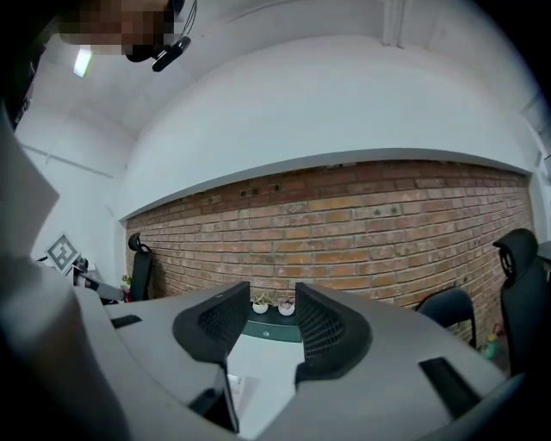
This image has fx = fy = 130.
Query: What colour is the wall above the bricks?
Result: The wall above the bricks is white.
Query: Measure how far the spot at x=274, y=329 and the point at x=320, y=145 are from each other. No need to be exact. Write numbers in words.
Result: seventy centimetres
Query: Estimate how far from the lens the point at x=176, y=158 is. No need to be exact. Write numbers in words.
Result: seventy-seven centimetres
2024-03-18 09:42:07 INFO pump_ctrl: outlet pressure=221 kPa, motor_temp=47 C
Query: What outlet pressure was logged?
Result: 221 kPa
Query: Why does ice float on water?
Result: Ice floats because it is less dense than liquid water.
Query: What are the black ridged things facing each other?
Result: They are the two fingers of the gripper.
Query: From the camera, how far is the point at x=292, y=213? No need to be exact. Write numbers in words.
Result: sixty-one centimetres
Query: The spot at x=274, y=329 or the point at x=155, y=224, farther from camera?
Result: the point at x=155, y=224
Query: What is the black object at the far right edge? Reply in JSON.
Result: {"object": "office chair"}
